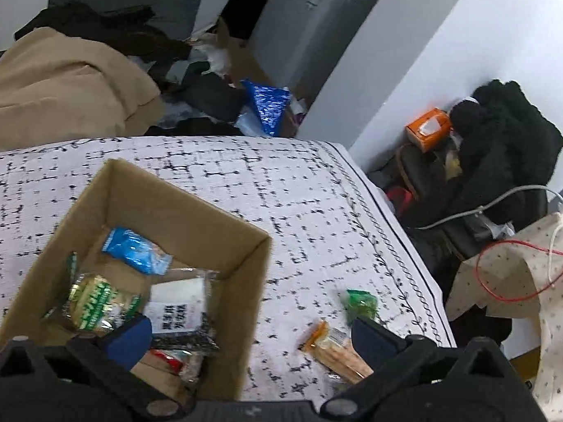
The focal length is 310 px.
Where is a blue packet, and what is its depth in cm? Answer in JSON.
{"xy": [124, 244], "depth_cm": 25.3}
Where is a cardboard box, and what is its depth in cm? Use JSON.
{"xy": [201, 235], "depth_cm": 26.0}
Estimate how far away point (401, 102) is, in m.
0.708
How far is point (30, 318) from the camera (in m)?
0.161
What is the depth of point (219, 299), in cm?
28.7
